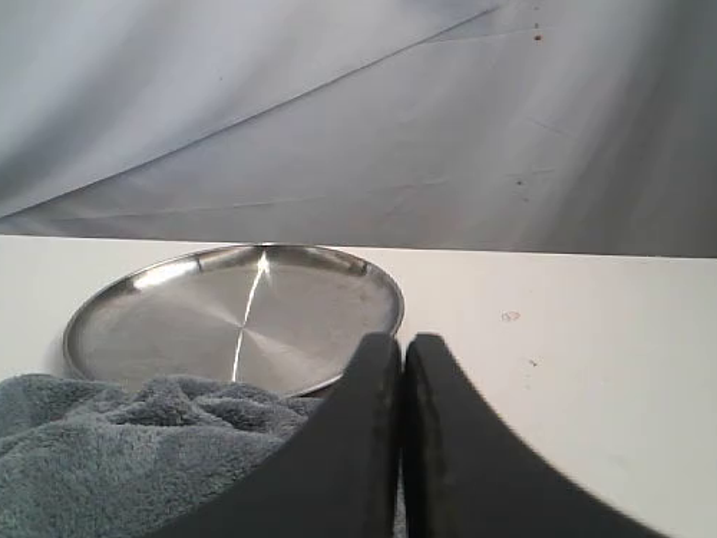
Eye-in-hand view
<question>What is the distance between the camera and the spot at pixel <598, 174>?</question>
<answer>approx. 47.7 inches</answer>
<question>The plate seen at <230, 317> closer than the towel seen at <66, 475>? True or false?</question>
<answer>false</answer>
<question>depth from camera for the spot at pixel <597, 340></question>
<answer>approx. 21.5 inches</answer>
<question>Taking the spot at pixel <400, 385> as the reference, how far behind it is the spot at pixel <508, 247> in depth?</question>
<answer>approx. 46.4 inches</answer>
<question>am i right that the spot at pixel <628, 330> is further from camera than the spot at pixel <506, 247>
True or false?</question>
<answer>false</answer>
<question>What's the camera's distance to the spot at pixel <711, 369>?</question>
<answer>approx. 19.8 inches</answer>
